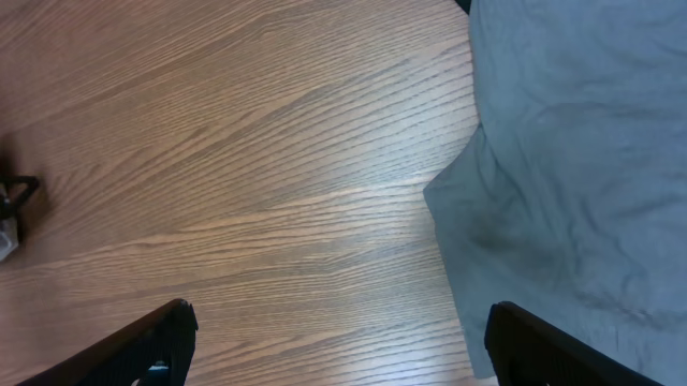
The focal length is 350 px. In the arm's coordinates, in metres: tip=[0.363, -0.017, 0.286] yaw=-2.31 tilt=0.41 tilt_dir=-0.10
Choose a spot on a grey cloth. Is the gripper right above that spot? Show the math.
Grey cloth: at (556, 199)
Going straight down, the gripper lands at: (410, 197)
Offset right in the image ≈ 0.133 m
Offset up in the image ≈ 0.007 m
Image right, in the arm's axes = (cos(yaw), sin(yaw)) = (cos(-2.31), sin(-2.31)) = (-0.674, -0.739)
Image up, in the arm's axes = (-sin(yaw), cos(yaw)) = (0.739, -0.674)
Move = offset right * image right + offset up * image up = 0.133 * (-0.674, -0.739) + 0.007 * (0.739, -0.674) = (-0.084, -0.103) m
Target = tip + move = (0.363, -0.017) + (-0.084, -0.103) = (0.279, -0.120) m
Distance to move = sqrt((-0.084)^2 + (-0.103)^2) = 0.133 m
Lined up (within 0.02 m)? 0.133 >= 0.02, so no
